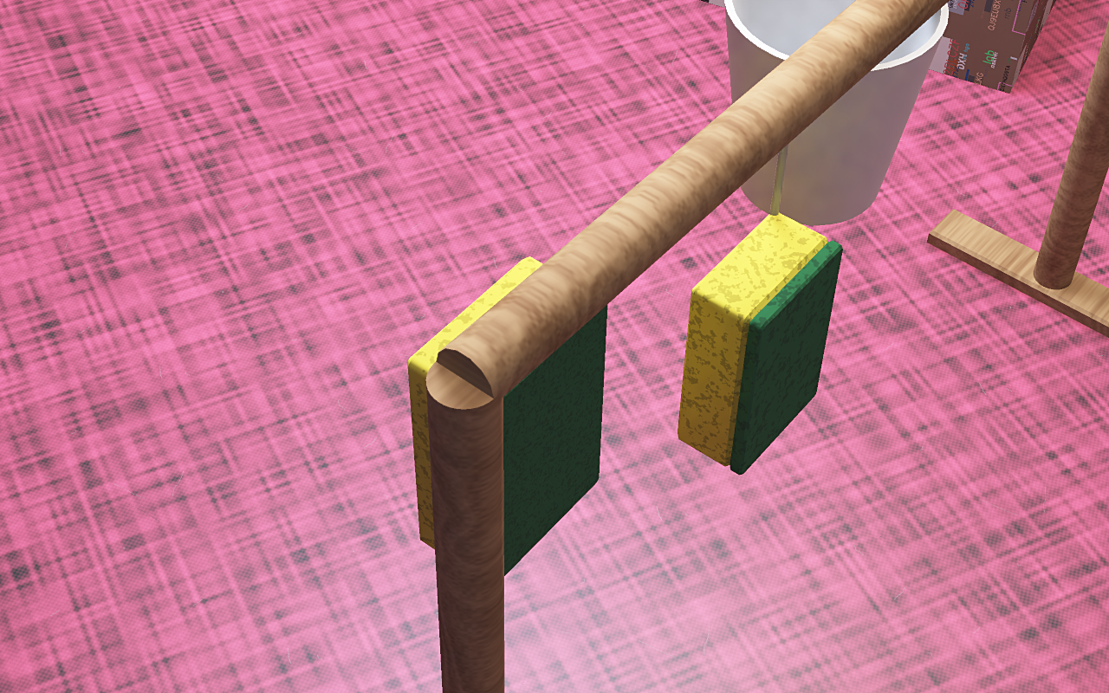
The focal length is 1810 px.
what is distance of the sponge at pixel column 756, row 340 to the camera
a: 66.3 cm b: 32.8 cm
a
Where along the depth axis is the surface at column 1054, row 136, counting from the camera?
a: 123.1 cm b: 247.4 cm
a
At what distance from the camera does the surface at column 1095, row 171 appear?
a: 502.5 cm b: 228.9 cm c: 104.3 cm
c
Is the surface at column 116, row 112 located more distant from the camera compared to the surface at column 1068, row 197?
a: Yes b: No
a
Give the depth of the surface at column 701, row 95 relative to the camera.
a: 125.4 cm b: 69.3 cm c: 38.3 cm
a
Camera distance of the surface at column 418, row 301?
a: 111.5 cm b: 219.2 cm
a
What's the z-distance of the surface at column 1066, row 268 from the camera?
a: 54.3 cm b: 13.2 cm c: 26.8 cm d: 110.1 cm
d
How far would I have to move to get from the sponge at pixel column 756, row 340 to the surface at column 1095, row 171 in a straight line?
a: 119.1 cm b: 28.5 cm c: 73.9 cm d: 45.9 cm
d
